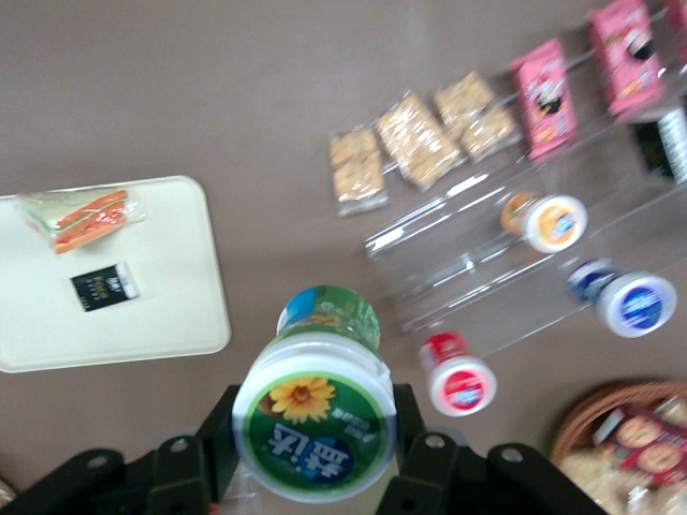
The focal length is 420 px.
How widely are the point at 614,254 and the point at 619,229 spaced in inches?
1.48

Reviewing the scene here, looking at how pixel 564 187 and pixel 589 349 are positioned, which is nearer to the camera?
pixel 564 187

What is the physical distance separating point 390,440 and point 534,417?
2.056ft

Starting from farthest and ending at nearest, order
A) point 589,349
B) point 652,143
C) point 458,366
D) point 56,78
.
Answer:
point 589,349
point 56,78
point 652,143
point 458,366

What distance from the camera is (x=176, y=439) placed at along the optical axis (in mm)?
107

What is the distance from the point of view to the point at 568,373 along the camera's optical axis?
637 mm

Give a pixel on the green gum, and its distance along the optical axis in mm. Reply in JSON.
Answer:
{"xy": [313, 424], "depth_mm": 129}

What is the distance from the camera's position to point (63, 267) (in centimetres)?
61.1

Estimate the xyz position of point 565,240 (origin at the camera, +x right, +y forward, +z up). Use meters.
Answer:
(0.223, 0.423, 0.018)

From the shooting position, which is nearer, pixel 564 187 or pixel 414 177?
pixel 414 177

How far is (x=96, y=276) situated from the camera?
0.597 m

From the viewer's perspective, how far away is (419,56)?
542 mm

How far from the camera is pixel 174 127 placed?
0.567 metres

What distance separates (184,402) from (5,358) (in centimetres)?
28.7

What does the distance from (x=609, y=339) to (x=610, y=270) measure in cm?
27.5

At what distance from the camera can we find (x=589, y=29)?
20.89 inches

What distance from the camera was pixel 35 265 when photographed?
61.1cm

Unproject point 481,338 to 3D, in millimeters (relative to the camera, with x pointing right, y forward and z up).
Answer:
(202, 625, -122)
